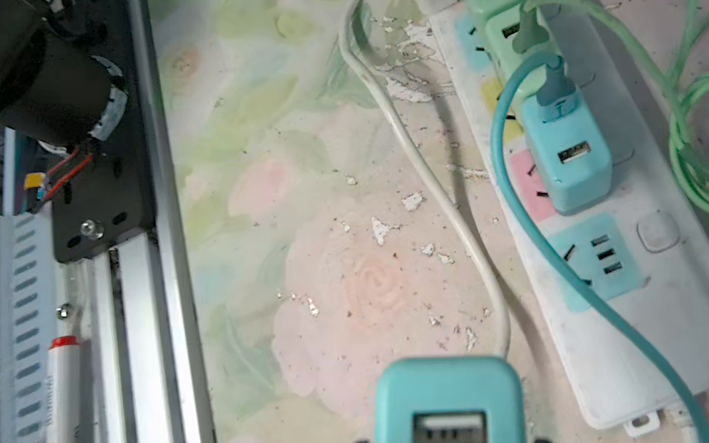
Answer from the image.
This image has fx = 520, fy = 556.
Prompt: Measured from the camera, is the spot at <591, 247> farther than the spot at <224, 254>?
Response: Nope.

Prompt: Would the spot at <362, 219> be farther from the viewpoint than the spot at <129, 247>?
Response: Nope.

Prompt: What distance is there between the spot at <362, 219> and the spot at <233, 315>?
Response: 92 mm.

Prompt: I want to know how far the spot at <428, 167> is from the camera.
Response: 294 mm.

Prompt: What is the depth value of the spot at <233, 315>?
Response: 329 mm.

Prompt: How distant is the spot at <129, 247> from the spot at <591, 247>?
Response: 288 mm.

